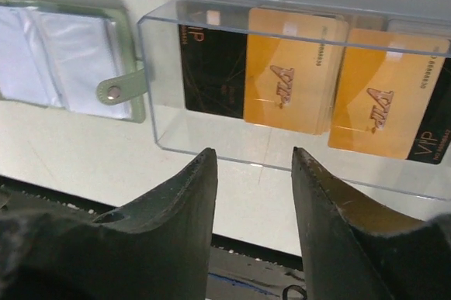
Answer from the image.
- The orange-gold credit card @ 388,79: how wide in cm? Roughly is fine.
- 5 cm
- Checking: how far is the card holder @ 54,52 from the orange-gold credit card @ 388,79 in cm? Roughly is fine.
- 26 cm
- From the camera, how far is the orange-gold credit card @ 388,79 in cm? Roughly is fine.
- 20 cm
